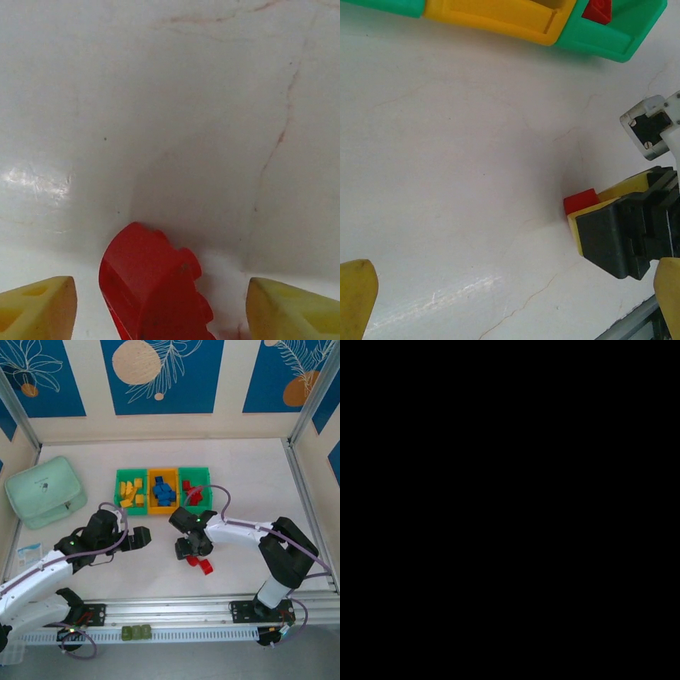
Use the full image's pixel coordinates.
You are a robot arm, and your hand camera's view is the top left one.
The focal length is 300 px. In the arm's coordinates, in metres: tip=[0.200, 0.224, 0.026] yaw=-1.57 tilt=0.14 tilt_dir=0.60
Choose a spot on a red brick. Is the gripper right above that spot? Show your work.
Red brick: pixel (156, 299)
Going straight down, the gripper lands at: (162, 292)
Offset right in the picture ≈ 0.000 m
Offset up in the picture ≈ 0.013 m (measured in the arm's xy plane; from this camera angle, the point appears below the landing spot)
Picture right, in the arm's axes = (cos(yaw), sin(yaw)) = (cos(-1.57), sin(-1.57)) = (0.001, -1.000)
Picture up, in the arm's axes = (-sin(yaw), cos(yaw)) = (1.000, 0.001)
Move = offset right × picture right + offset up × picture up = 0.000 × (0.001, -1.000) + 0.013 × (1.000, 0.001) = (0.013, 0.000) m
New position = tip + move = (0.200, 0.224) + (0.013, 0.000) = (0.213, 0.224) m
Distance to move = √(0.013² + 0.000²) = 0.013 m
Lined up (within 0.02 m)? 0.013 < 0.02, so yes
